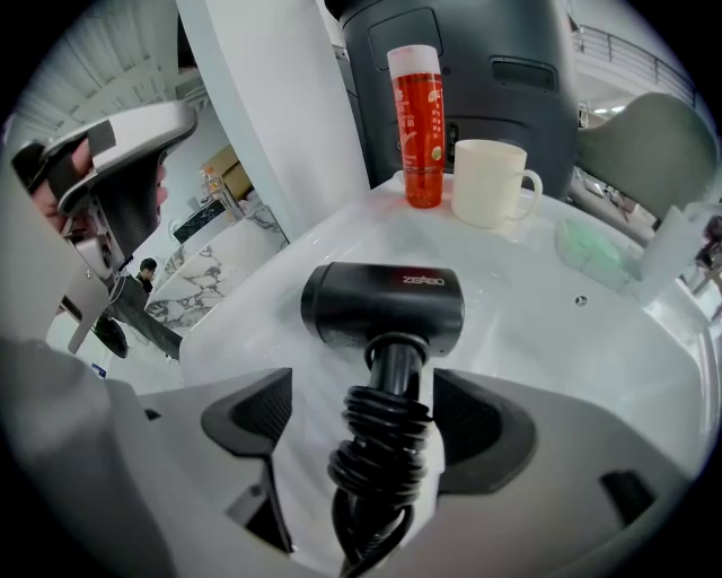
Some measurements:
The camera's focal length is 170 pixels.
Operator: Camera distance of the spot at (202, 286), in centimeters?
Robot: 36.1 centimeters.
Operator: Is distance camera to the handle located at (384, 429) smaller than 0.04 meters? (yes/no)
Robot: No.
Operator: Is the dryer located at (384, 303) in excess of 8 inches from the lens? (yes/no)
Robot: No.
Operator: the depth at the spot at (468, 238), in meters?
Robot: 0.199 meters.
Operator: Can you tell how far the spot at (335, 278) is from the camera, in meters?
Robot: 0.133 meters.
